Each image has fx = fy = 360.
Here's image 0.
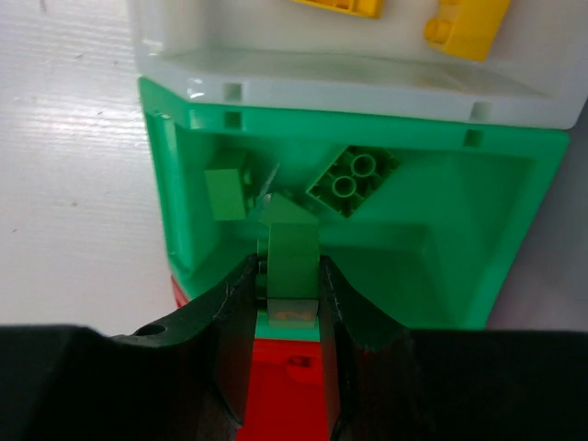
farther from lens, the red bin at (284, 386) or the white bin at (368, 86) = red bin
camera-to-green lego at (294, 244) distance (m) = 0.14
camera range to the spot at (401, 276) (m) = 0.23
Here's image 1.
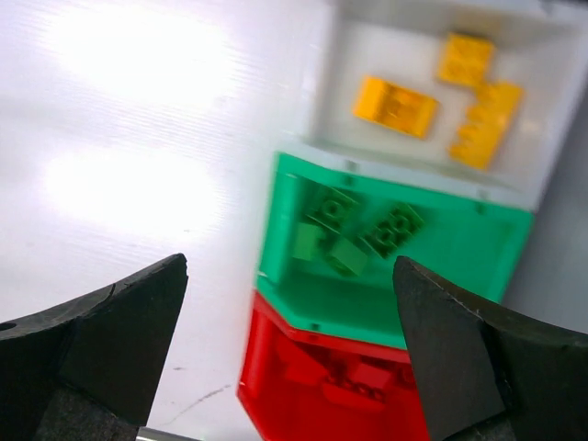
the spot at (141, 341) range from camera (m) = 0.11
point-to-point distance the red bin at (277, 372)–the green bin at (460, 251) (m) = 0.20
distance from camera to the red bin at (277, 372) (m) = 0.35
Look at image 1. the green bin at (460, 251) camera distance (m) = 0.31
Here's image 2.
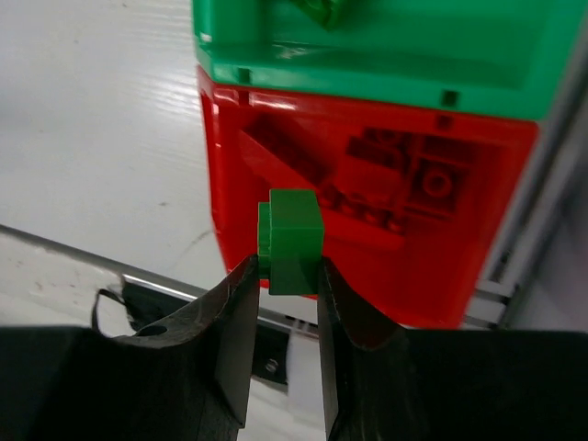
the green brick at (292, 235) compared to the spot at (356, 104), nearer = green brick at (292, 235)
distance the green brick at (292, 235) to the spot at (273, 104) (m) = 0.07
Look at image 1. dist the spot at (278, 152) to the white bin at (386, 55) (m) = 0.12
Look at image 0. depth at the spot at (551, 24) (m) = 0.13
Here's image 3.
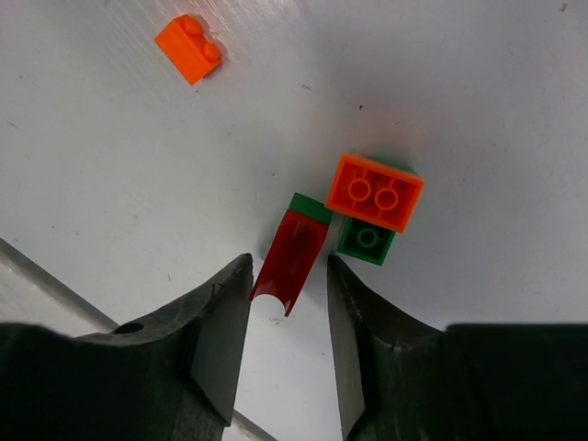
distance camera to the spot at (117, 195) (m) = 0.16
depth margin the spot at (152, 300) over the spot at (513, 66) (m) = 0.11
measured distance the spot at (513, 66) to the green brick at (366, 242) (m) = 0.06
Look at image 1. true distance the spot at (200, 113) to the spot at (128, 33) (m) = 0.09
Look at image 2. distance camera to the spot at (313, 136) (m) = 0.24
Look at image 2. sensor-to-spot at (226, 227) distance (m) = 0.26
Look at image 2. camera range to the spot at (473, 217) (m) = 0.17
